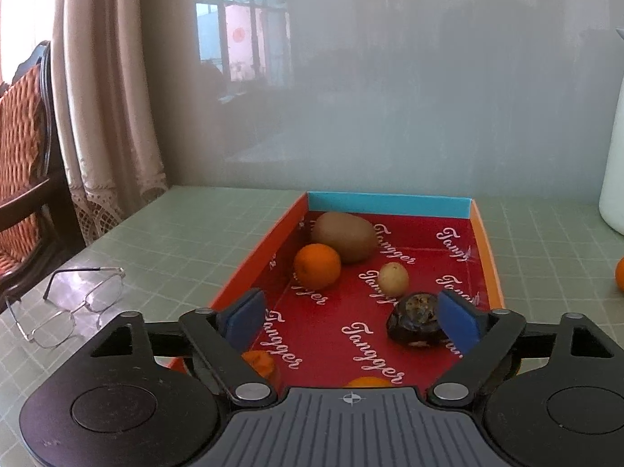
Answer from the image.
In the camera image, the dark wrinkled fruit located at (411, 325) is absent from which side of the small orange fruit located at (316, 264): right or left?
left

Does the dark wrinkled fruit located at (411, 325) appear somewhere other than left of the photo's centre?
yes

